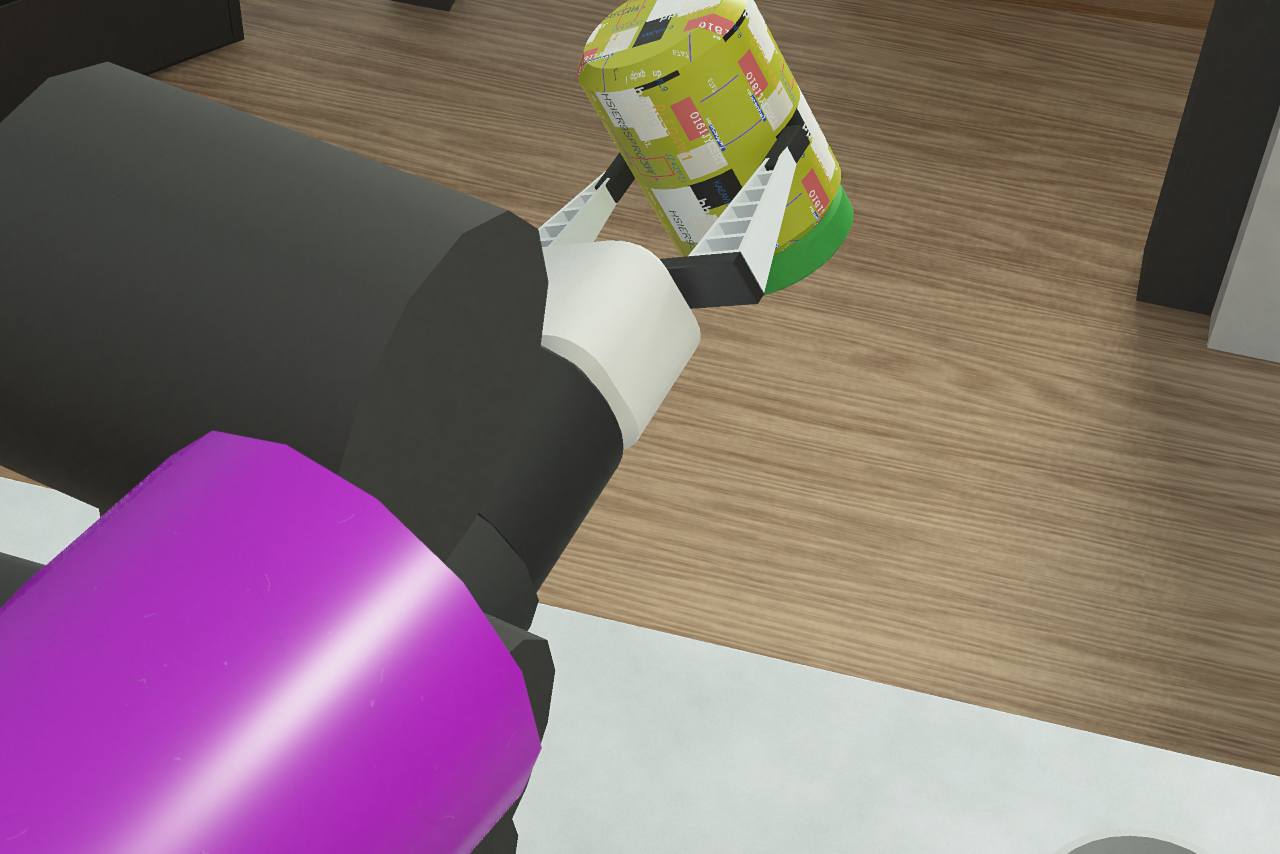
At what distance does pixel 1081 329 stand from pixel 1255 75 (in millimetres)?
326

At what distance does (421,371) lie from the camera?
481 millimetres

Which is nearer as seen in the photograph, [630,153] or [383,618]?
[383,618]

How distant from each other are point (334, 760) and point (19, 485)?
747mm

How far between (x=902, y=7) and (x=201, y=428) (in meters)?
2.156

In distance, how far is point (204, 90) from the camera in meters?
2.387

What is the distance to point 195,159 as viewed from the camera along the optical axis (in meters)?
0.487

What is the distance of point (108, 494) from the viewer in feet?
1.638

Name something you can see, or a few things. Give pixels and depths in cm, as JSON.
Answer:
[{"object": "jar", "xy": [712, 122], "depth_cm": 77.2}]

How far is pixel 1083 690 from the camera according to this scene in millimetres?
1891

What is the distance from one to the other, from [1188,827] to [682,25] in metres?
0.399

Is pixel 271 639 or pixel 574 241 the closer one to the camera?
pixel 271 639

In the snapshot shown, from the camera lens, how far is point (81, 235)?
0.478m

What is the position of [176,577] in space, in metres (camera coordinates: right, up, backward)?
(-0.065, -0.021, -0.304)

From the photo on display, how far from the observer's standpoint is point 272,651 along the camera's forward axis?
299mm

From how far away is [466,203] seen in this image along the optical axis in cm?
49.2

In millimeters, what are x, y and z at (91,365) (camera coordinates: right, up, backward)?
(-121, 14, -476)
